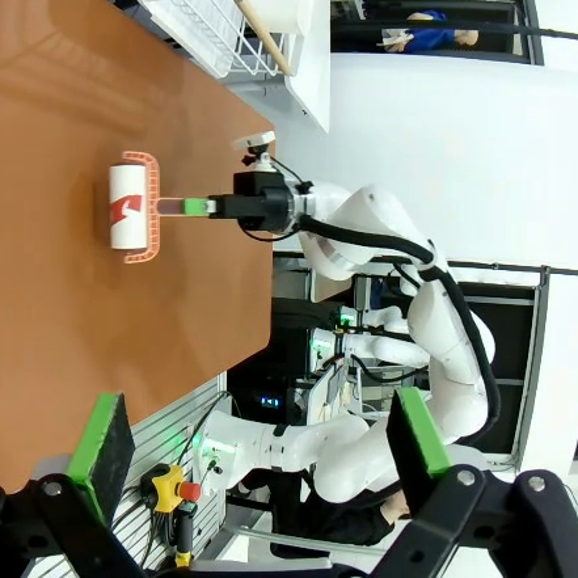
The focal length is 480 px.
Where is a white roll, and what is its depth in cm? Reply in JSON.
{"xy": [127, 178], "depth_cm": 53.6}
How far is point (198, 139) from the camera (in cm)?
81.9
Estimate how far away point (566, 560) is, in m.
0.075
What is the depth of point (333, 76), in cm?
163.9
